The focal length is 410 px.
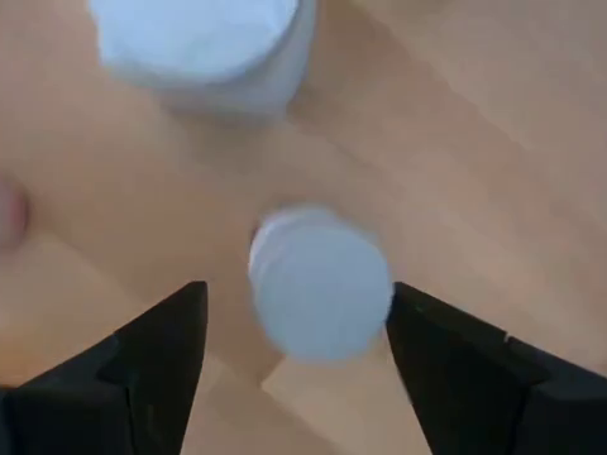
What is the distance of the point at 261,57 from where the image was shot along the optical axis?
7.3 centimetres

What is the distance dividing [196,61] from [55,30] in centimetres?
11.0

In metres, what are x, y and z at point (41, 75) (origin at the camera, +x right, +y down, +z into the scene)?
(-0.097, -0.057, 0.141)

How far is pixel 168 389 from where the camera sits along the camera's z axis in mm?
70

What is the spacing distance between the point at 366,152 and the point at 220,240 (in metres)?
0.066

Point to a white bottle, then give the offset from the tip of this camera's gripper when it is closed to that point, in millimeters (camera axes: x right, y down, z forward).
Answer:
(202, 51), offset (-17, -49, -41)

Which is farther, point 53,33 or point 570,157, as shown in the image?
point 570,157

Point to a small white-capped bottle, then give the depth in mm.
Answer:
(319, 285), 89 mm

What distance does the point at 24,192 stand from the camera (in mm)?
145

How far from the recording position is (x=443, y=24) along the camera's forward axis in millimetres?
160

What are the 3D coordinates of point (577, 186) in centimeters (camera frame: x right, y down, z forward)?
(11.0, -1.7, 17.6)

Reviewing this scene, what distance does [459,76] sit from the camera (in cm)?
16.4

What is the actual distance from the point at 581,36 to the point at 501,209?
73 millimetres

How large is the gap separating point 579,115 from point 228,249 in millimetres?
149

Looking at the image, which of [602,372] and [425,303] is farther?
[602,372]

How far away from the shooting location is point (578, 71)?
0.558 feet

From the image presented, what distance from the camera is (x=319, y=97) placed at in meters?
0.157

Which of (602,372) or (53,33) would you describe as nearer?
(53,33)

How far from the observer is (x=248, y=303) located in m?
0.162
